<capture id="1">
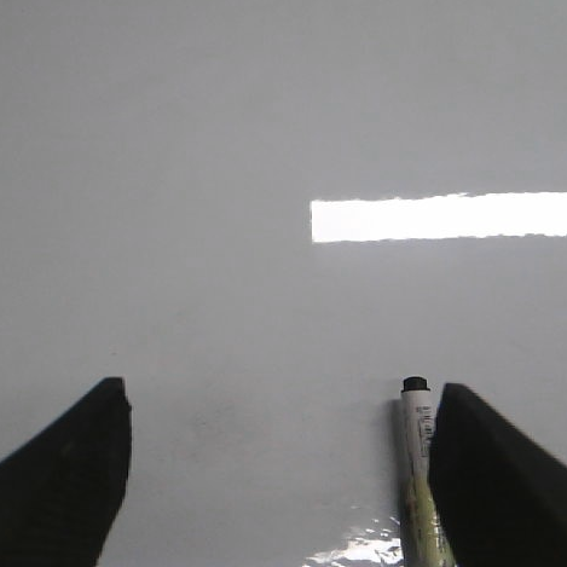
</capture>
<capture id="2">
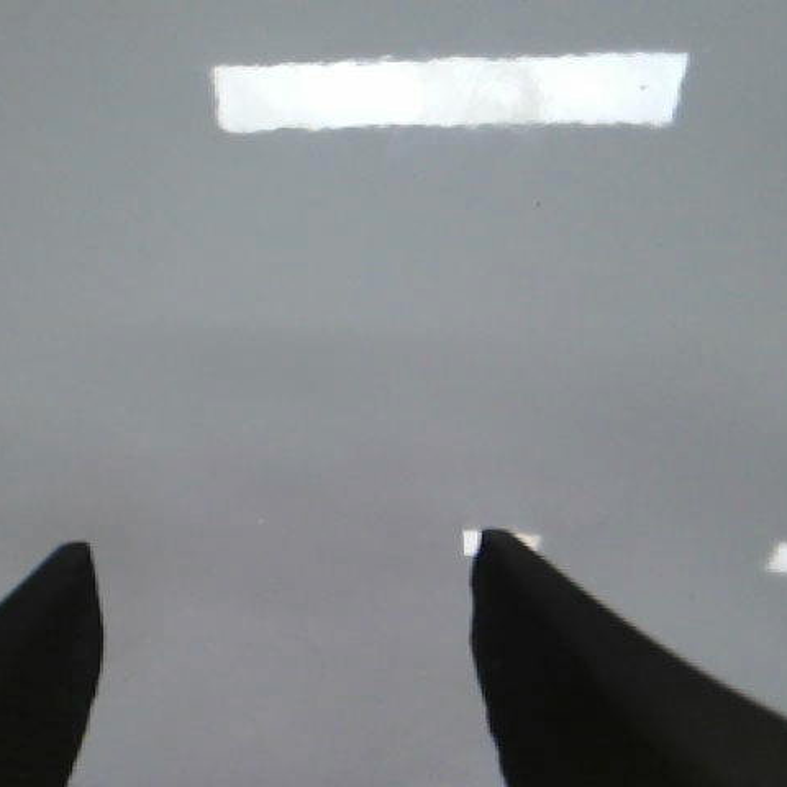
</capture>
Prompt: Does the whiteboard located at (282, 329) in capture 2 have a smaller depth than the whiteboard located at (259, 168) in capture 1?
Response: yep

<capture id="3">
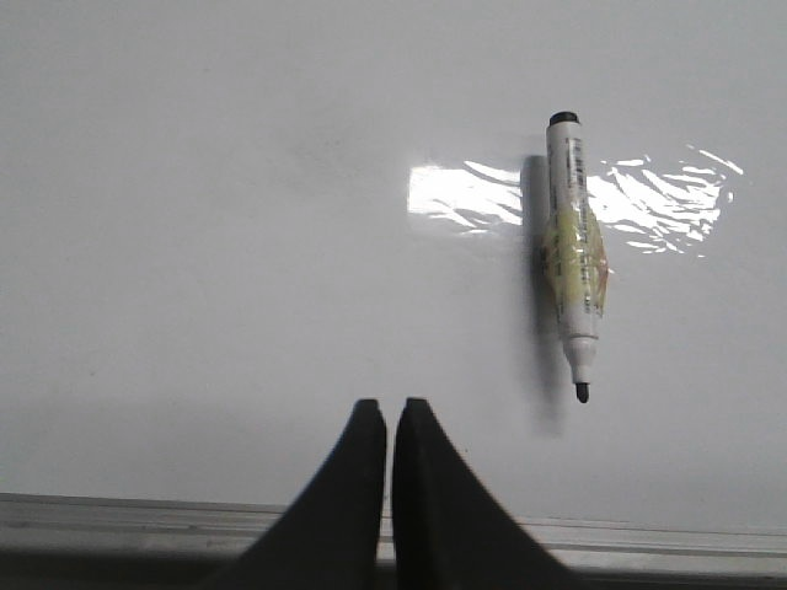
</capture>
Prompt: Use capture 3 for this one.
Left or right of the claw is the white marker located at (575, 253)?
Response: right

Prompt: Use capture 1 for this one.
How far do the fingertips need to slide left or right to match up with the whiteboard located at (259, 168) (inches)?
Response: left 0.5 inches

